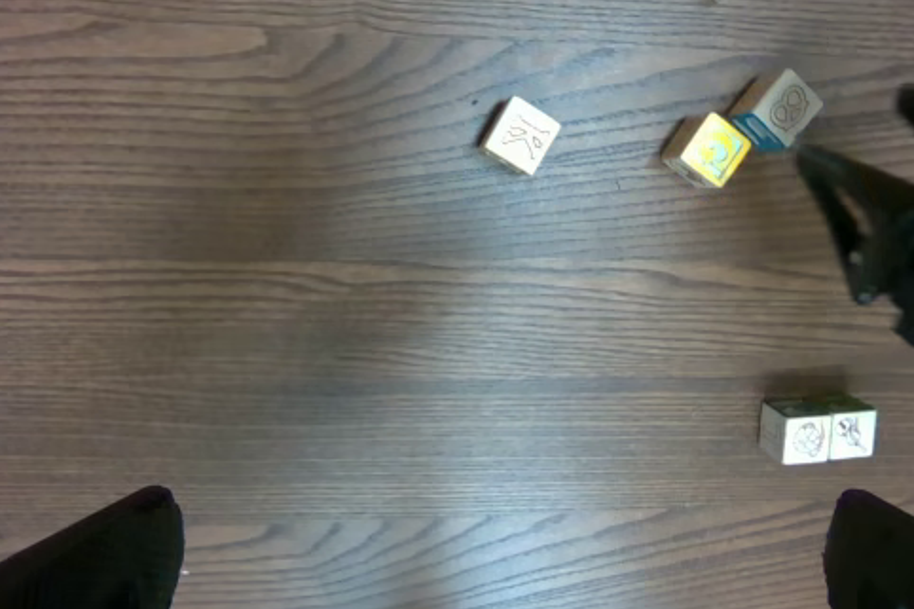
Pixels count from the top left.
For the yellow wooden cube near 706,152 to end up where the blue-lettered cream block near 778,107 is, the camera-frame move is 0.039 metres right, 0.024 metres up and 0.001 metres back.
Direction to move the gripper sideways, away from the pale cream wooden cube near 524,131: left.
